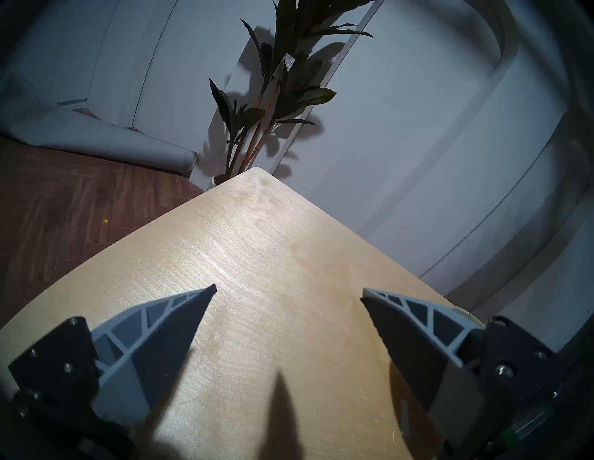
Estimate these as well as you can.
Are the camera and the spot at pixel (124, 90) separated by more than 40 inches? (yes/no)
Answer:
yes
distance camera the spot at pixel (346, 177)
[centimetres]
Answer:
about 157.1 centimetres
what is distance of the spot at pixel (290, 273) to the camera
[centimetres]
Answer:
about 30.4 centimetres
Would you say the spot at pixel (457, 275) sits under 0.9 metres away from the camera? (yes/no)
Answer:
no
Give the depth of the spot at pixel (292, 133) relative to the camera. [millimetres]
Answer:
about 1396 millimetres
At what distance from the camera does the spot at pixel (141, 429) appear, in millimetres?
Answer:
about 109 millimetres
